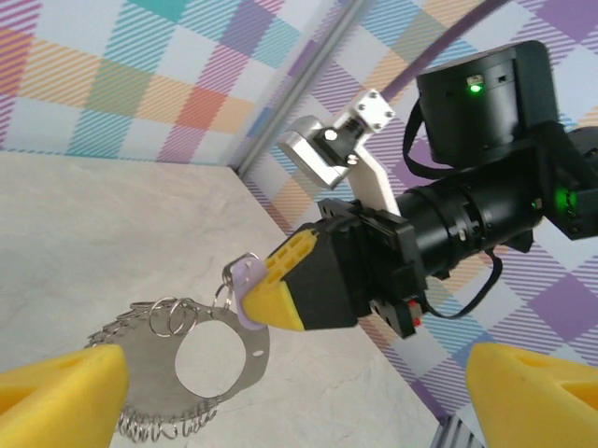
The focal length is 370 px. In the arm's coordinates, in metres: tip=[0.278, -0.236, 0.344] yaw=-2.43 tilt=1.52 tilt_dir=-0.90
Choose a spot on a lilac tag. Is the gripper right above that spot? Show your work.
Lilac tag: pixel (245, 277)
Where the gripper would land: below the picture
Offset right in the picture ≈ 0.012 m
Offset up in the picture ≈ 0.118 m
Picture right, in the arm's axes = (cos(yaw), sin(yaw)) = (cos(-2.43), sin(-2.43)) = (-0.757, -0.653)
Picture up, in the arm's axes = (-sin(yaw), cos(yaw)) = (0.653, -0.757)
Move = offset right × picture right + offset up × picture up = 0.012 × (-0.757, -0.653) + 0.118 × (0.653, -0.757) = (0.068, -0.097) m
Target = tip + move = (0.278, -0.236) + (0.068, -0.097) = (0.346, -0.333) m
Distance to move = √(0.068² + (-0.097)²) = 0.118 m
Lined up (within 0.02 m)? 0.118 ≥ 0.02, so no
